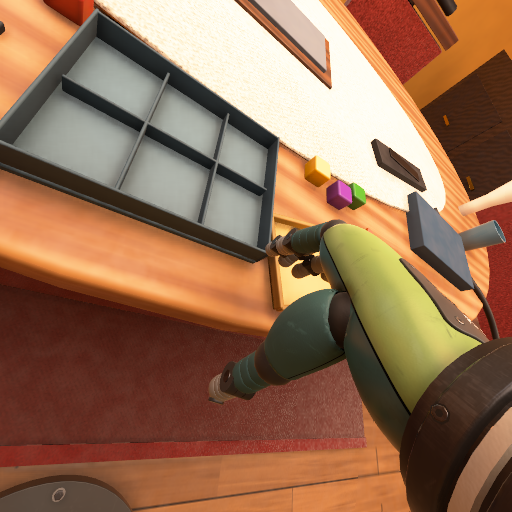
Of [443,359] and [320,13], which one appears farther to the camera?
[320,13]

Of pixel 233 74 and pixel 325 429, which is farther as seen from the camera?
pixel 325 429

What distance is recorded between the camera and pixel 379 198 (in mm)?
509

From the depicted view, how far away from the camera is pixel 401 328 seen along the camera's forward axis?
73 mm

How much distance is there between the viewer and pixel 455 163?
1907 millimetres

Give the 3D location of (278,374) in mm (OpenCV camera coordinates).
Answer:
(10, 54, 113)

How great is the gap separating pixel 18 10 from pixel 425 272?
2.317ft

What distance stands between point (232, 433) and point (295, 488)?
1.243ft

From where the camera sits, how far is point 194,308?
22.5 cm

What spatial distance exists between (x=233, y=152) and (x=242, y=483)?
3.587 feet

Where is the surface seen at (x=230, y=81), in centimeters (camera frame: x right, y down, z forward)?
(-3.6, -24.6, 35.0)

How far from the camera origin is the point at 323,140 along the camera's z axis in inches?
17.79

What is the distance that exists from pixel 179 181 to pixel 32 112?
0.12 m

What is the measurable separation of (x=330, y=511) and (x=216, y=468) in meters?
0.59

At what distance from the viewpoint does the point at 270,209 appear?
0.28 meters

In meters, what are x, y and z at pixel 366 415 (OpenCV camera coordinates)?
(0.590, 0.852, 1.328)

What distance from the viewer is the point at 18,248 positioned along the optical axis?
168 mm

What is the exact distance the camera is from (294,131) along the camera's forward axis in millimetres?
405

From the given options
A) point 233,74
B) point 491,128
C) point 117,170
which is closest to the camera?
point 117,170

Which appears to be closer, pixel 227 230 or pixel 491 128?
pixel 227 230

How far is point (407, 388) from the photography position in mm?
64

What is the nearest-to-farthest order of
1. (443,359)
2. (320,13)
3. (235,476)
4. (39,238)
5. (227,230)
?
(443,359), (39,238), (227,230), (320,13), (235,476)

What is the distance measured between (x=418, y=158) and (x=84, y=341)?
45.64 inches
